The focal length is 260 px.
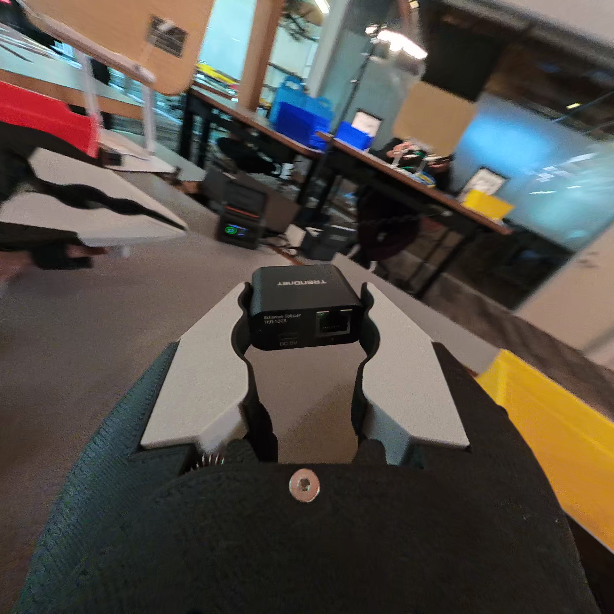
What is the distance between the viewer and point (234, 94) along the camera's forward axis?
3.55 m

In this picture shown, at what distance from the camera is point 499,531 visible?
45 millimetres

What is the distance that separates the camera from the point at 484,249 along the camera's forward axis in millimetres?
3368

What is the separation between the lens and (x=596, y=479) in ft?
0.90

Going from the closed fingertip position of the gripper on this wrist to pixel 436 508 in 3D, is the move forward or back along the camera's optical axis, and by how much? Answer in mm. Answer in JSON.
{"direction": "back", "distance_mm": 106}

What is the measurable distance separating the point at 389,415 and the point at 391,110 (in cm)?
407.1

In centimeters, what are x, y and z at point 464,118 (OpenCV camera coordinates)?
(74.9, -89.7, 122.8)

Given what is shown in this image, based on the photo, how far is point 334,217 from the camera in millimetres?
3628

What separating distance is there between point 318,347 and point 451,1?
165.09 inches

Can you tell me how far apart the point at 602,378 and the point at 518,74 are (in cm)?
340.1

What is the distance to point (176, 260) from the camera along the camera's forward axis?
356 millimetres

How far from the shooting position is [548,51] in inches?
98.36

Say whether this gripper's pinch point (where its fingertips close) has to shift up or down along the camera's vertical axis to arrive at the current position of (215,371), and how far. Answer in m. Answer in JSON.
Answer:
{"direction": "down", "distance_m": 0.033}

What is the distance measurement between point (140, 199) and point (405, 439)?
0.22 metres

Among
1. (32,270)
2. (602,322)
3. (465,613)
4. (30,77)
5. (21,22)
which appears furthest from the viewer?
(602,322)

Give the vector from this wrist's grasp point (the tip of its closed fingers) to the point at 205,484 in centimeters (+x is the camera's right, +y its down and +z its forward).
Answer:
(-1.9, 4.8, -10.3)

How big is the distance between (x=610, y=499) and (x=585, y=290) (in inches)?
162.70

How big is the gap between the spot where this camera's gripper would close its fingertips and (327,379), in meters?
0.18

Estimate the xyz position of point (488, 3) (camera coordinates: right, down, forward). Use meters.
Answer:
(1.767, -2.950, 2.508)

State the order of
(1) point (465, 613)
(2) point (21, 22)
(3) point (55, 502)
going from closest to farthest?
(1) point (465, 613) < (3) point (55, 502) < (2) point (21, 22)

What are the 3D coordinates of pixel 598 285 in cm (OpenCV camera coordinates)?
(341.1, -25.3, 301.5)

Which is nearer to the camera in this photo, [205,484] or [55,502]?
[205,484]

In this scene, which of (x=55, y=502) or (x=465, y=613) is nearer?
(x=465, y=613)

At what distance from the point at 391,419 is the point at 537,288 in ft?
14.26

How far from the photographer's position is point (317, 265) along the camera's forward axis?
144mm

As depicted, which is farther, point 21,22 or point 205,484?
point 21,22

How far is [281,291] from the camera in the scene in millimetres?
120
